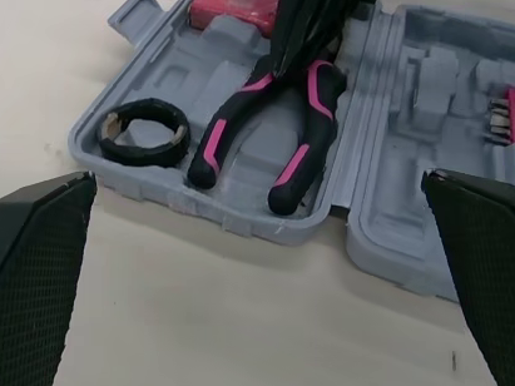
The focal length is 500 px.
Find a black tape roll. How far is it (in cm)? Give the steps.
Pixel: (156, 110)
Edges: (98, 130), (189, 134)
Size in the image = sqrt((189 - 98)^2 + (134 - 130)^2) = 91 px
Real size ≈ 4.3 cm
Depth = focal length * real size / size in the image = 500 * 4.3 / 91 = 23.6 cm
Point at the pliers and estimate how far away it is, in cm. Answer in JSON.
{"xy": [320, 83], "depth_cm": 25.0}
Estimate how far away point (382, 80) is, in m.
0.262
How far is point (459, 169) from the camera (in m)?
0.232
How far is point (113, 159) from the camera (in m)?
0.224
